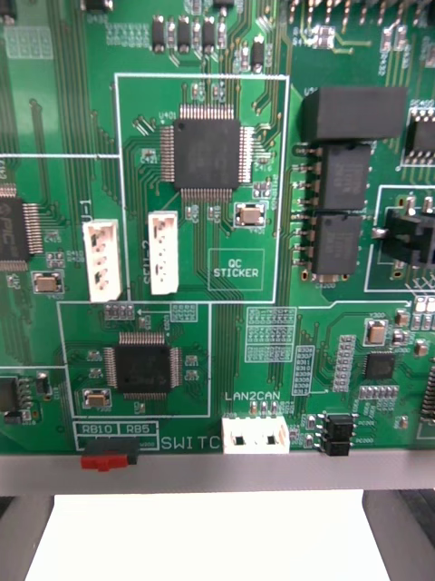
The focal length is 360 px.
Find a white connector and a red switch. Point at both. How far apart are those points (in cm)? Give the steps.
White connector: at (256, 437), depth ≈ 6.7 cm
Red switch: at (106, 460), depth ≈ 6.4 cm
Difference in the image plane ≈ 2.8 cm
Depth difference = 6.7 - 6.4 = 0.3 cm
Straight-line distance = sqrt(difference in the image plane^2 + depth difference^2) = sqrt(2.8^2 + 0.3^2) = 2.8 cm
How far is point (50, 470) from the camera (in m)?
0.072
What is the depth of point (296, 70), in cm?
5.1
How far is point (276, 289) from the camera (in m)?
0.061
